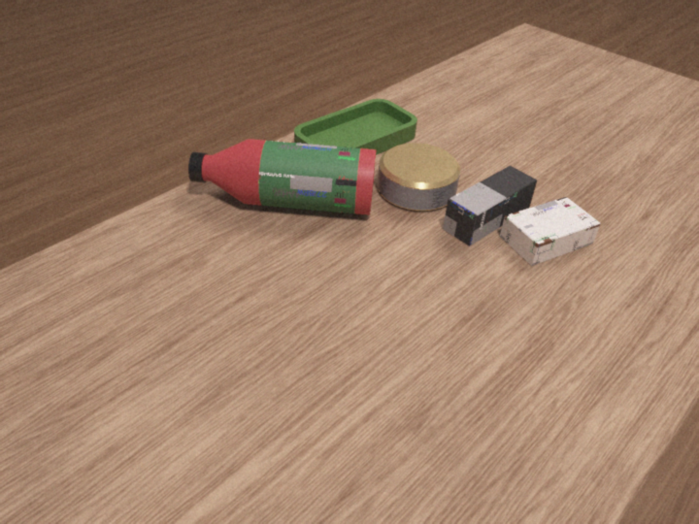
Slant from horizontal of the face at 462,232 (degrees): 90
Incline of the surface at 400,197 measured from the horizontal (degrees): 90
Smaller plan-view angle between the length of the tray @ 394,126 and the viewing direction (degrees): 48
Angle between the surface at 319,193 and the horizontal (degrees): 84
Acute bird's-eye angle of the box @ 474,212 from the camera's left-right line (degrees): 42
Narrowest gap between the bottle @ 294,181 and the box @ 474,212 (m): 0.07
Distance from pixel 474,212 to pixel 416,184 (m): 0.07
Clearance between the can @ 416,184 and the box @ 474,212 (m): 0.02
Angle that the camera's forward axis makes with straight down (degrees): 49
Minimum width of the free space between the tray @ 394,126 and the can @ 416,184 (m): 0.04
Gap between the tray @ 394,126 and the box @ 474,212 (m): 0.14
